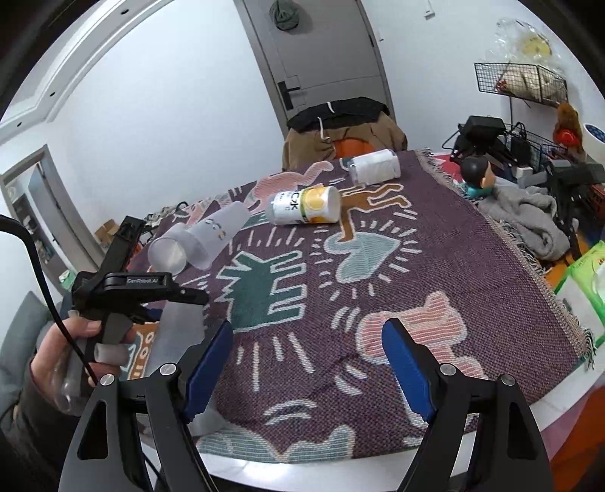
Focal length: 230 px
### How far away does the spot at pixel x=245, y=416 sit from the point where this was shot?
Approximately 186 mm

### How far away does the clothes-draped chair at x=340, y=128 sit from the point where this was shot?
Approximately 976 mm

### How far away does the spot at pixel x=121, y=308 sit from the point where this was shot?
Approximately 186 mm

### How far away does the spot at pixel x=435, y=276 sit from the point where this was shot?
Approximately 243 mm

